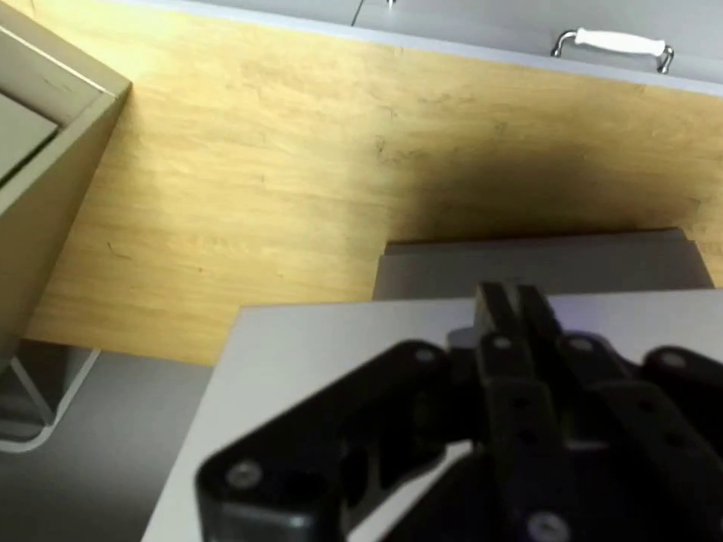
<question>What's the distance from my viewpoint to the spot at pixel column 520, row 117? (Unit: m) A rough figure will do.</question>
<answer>About 0.55 m.</answer>
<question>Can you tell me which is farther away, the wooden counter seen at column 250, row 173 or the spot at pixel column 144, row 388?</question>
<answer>The spot at pixel column 144, row 388.</answer>
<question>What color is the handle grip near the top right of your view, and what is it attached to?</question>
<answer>The grip is white, and it is attached to a grey panel by shiny metal ends.</answer>
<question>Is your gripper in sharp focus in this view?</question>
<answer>No, the gripper looks somewhat blurry.</answer>
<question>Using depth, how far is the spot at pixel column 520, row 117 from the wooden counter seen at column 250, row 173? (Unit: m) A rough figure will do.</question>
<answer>About 0.31 m.</answer>
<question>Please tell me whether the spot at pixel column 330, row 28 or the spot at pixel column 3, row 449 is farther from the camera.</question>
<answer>The spot at pixel column 3, row 449.</answer>
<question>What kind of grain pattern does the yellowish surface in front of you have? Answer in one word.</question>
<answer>Wood</answer>
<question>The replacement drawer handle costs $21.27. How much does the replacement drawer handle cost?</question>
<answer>It costs $21.27.</answer>
